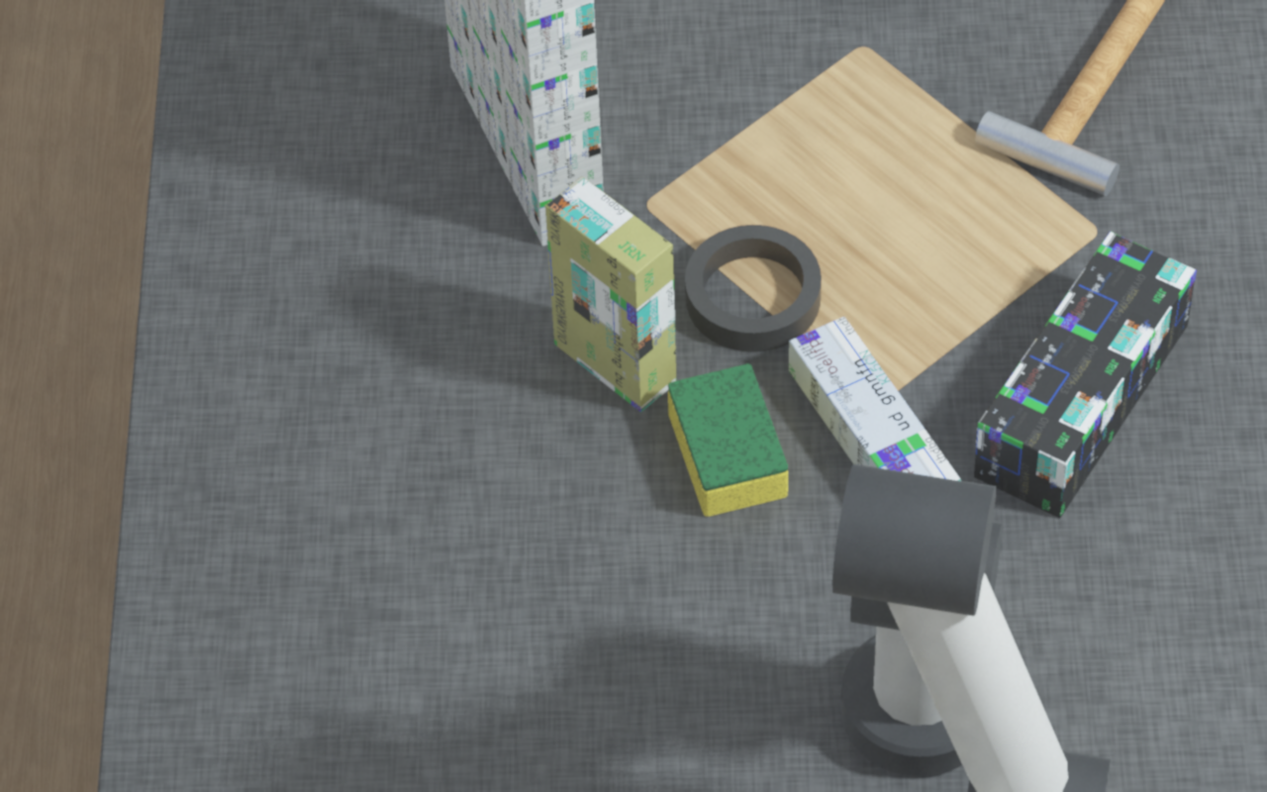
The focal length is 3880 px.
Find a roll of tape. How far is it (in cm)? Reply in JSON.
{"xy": [748, 247], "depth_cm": 294.0}
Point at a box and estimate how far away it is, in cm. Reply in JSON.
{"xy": [862, 403], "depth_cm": 282.0}
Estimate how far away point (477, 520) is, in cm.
281.6
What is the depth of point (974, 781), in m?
2.52
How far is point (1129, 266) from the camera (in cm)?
284.9
